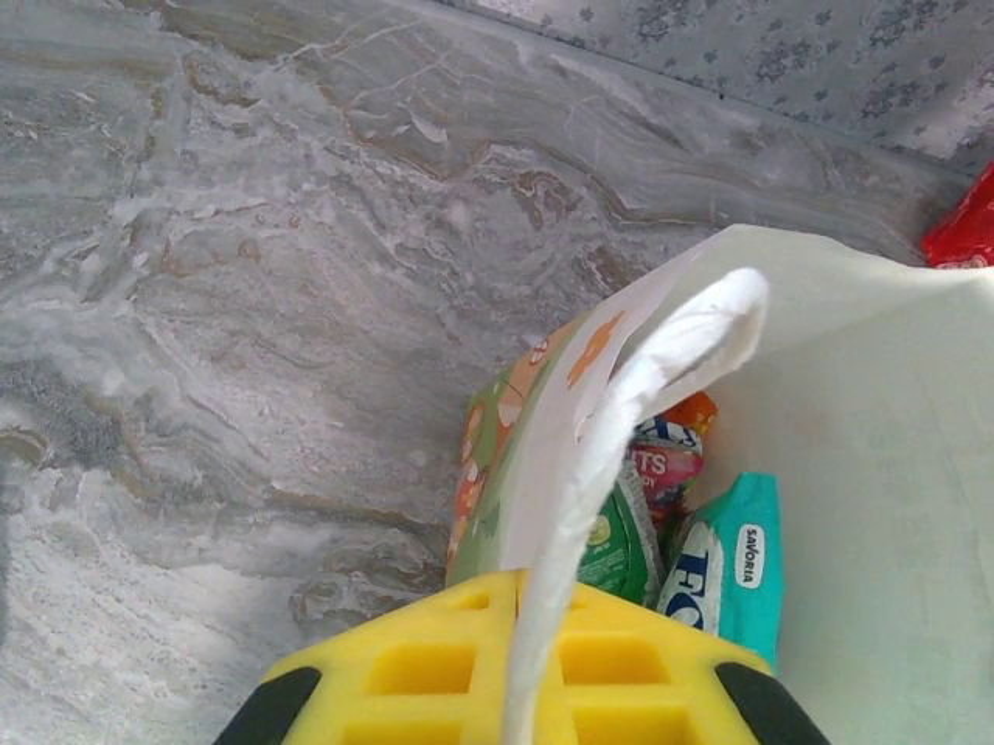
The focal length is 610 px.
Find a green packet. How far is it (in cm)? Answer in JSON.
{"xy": [623, 562], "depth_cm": 25.4}
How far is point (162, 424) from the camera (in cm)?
34.0
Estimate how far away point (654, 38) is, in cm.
50.8
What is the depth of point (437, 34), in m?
0.462
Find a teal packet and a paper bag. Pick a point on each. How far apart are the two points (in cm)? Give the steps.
Teal packet: at (722, 589), depth ≈ 23.3 cm
Paper bag: at (861, 402), depth ≈ 24.8 cm
Difference in the image plane ≈ 9.4 cm
Depth difference = 24.8 - 23.3 = 1.5 cm
Straight-line distance = √(difference in the image plane² + depth difference²) = √(9.4² + 1.5²) = 9.5 cm
